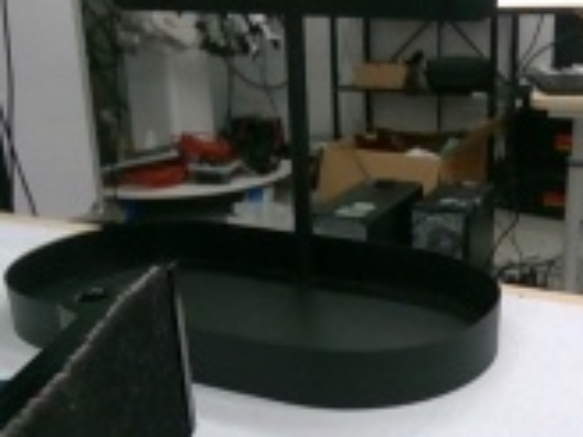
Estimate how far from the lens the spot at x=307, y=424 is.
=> 0.3 m
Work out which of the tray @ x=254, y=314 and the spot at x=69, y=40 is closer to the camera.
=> the tray @ x=254, y=314
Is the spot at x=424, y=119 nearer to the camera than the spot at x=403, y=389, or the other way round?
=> the spot at x=403, y=389
